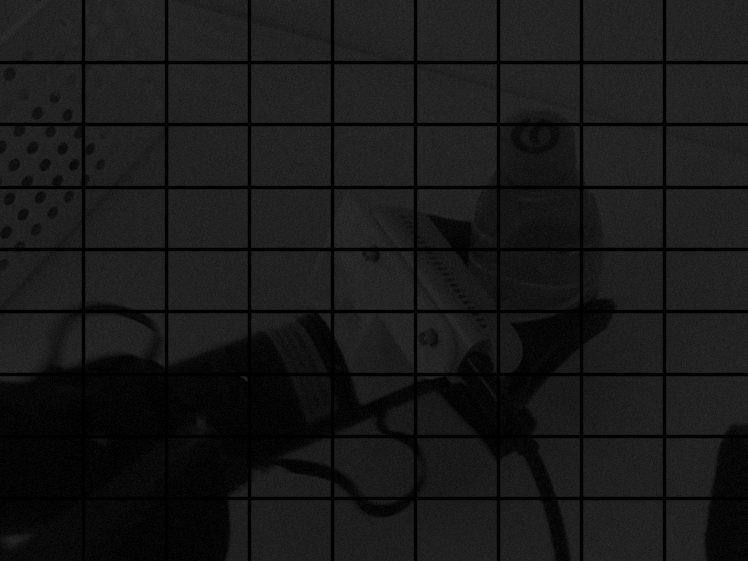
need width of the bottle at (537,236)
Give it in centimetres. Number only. 5.5
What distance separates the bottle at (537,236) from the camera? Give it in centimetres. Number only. 34.3
